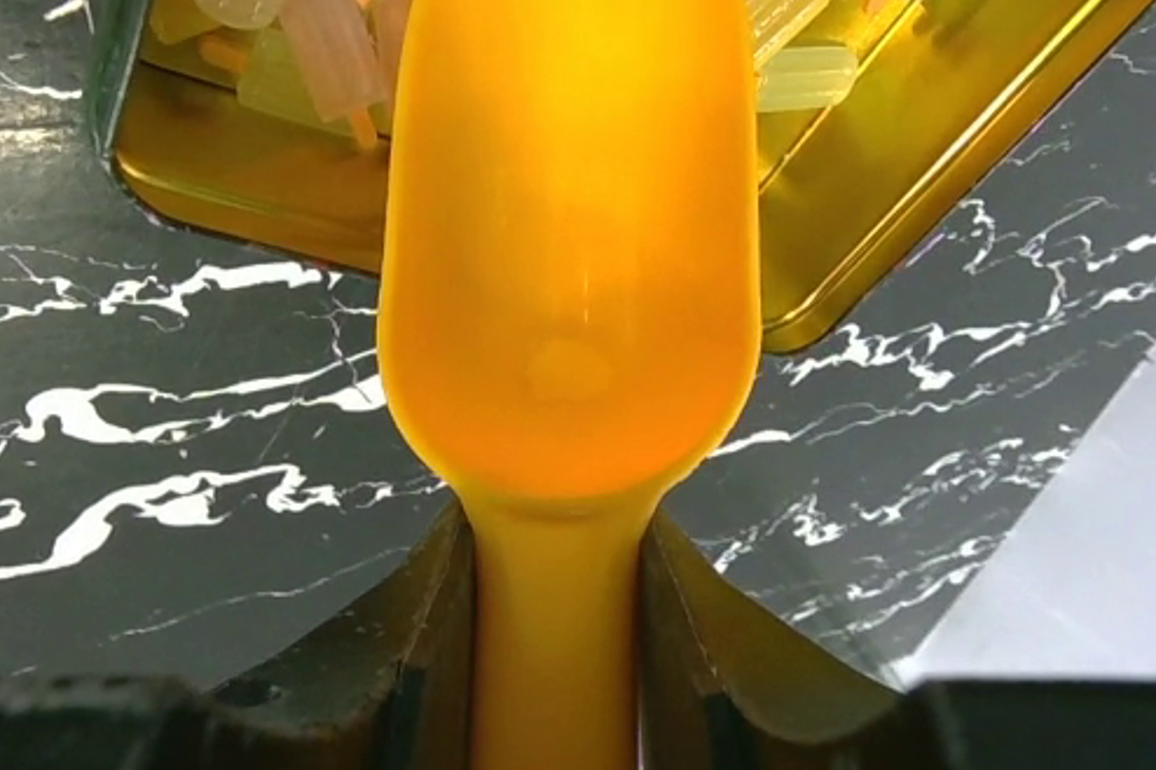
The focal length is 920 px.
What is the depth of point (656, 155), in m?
0.115
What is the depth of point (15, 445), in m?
0.219
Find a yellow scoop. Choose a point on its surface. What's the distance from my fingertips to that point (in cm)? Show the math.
Where the fingertips would meet: pixel (555, 520), depth: about 14.9 cm
Yellow scoop: pixel (569, 291), depth: about 11.3 cm
Forward = object depth - fingertip depth = 11.3 - 14.9 = -3.6 cm
Right of the fingertips: about 0.2 cm
Down from the fingertips: about -3.3 cm
Straight-line distance = sqrt(forward^2 + right^2 + down^2) = sqrt((-3.6)^2 + 0.2^2 + (-3.3)^2) = 4.9 cm
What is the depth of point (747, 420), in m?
0.363
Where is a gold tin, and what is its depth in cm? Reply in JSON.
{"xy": [965, 69], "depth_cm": 20.5}
